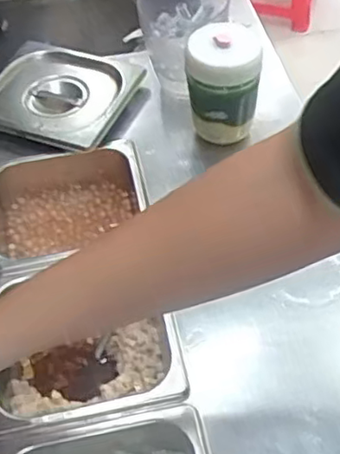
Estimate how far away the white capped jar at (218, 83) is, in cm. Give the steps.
Endpoints: (223, 22), (223, 145)
True size ≈ 13.3 cm
Apparent size = 145 − 22 = 123 px
Focal length ≈ 640 px
Distance from the camera = focal length × true size ÷ apparent size = 640 × 13.3 ÷ 123 = 69.2 cm
